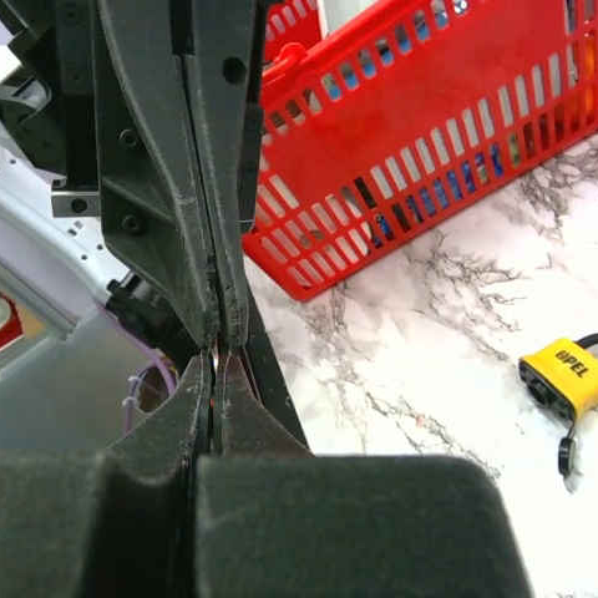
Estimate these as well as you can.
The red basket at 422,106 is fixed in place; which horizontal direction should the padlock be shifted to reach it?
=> left
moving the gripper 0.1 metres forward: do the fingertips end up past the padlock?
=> Yes.
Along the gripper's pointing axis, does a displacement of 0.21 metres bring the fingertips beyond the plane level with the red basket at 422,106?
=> No.
